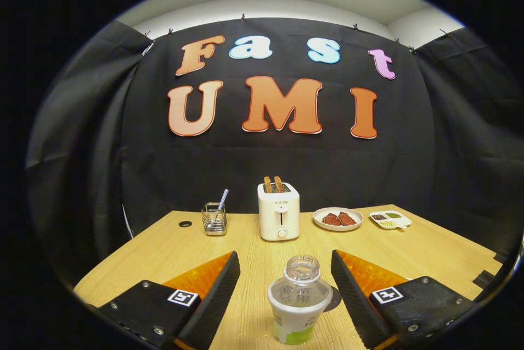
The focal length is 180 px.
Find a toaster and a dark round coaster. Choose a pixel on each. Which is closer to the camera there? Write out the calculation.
Toaster: pixel (279, 204), depth ≈ 49.2 cm
Dark round coaster: pixel (335, 301), depth ≈ 24.2 cm
Comparison: 24.2 < 49.2
Closer: dark round coaster
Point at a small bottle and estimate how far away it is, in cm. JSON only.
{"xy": [298, 293], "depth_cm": 12.5}
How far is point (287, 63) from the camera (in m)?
0.706
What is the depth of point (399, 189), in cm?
87.6
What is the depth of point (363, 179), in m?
0.828
